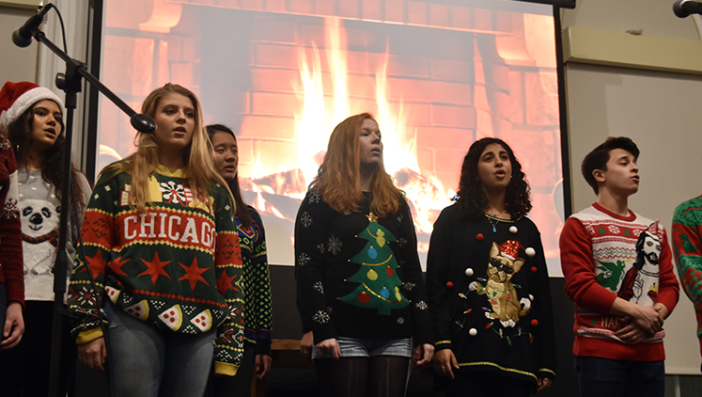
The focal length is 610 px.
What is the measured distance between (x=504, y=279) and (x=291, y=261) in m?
1.41

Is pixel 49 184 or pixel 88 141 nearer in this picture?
pixel 49 184

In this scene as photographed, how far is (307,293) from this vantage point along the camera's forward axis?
1.92 m

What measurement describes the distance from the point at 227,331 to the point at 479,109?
2436 millimetres

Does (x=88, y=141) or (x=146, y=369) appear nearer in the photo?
(x=146, y=369)

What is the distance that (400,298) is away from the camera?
6.47 feet

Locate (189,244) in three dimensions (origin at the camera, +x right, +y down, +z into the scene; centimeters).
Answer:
(-43, 12, 165)

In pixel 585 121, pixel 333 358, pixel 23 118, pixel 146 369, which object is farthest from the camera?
pixel 585 121

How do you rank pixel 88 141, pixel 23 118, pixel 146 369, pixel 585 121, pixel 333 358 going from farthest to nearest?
pixel 585 121, pixel 88 141, pixel 23 118, pixel 333 358, pixel 146 369

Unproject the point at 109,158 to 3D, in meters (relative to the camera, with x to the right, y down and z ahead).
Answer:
(-1.23, -0.20, 3.14)

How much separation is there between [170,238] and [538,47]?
2989 millimetres

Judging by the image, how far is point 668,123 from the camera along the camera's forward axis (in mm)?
4129

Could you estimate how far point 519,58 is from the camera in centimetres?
382

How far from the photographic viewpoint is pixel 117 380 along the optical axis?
150 cm

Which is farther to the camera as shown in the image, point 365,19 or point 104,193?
point 365,19

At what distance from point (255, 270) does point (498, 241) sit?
88 centimetres

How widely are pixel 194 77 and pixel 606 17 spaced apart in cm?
290

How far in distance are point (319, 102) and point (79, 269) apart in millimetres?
2111

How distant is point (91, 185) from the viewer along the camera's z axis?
8.64 ft

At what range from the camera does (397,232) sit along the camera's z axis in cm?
210

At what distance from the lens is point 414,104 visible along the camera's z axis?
358 cm

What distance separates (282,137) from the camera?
3350 millimetres

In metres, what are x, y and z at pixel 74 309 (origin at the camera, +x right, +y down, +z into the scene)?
(-0.67, 0.27, 1.49)
